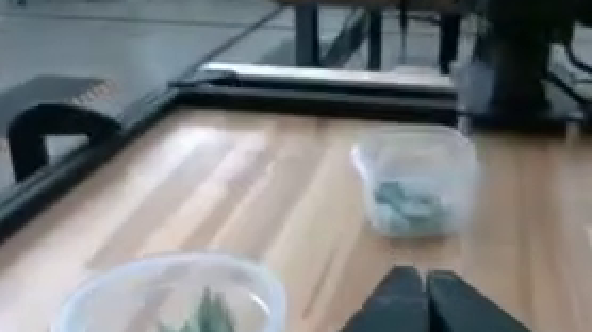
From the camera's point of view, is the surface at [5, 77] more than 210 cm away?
yep

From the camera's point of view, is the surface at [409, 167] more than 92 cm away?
nope

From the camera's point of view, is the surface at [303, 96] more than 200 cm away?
nope

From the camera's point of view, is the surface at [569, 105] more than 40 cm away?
yep

